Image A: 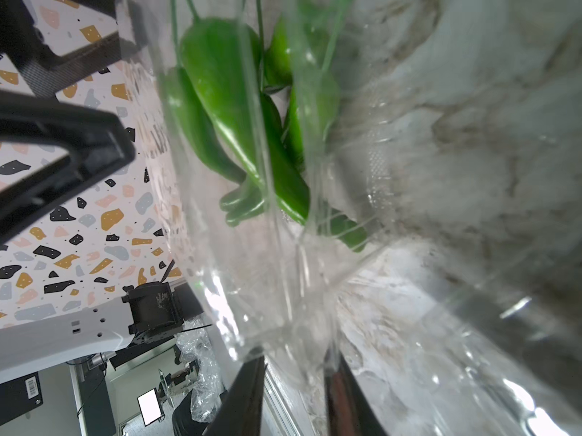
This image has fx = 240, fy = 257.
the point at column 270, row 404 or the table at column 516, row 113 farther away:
point at column 270, row 404
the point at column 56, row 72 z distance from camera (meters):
0.13
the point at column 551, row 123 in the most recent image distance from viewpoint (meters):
0.06
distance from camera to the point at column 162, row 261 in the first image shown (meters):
0.75
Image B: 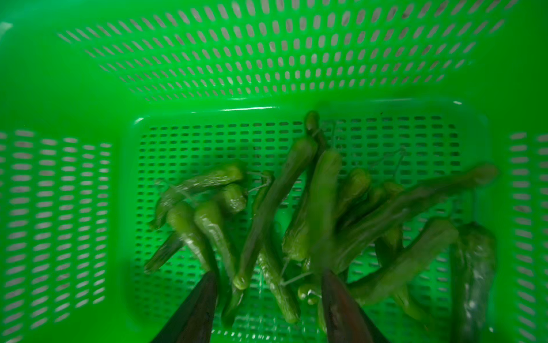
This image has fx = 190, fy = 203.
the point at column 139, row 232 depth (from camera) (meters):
0.18
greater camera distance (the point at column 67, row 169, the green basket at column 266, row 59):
point at column 67, row 169
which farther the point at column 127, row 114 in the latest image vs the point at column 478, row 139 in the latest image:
point at column 127, row 114 in the latest image
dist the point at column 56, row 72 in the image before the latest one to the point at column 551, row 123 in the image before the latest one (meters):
0.21
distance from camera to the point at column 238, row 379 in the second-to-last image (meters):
0.07
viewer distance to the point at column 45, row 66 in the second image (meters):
0.12
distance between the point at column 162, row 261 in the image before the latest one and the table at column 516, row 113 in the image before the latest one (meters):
0.83
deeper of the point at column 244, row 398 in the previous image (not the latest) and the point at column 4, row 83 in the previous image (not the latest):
point at column 4, row 83 in the previous image (not the latest)
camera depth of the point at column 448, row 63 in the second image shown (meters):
0.12
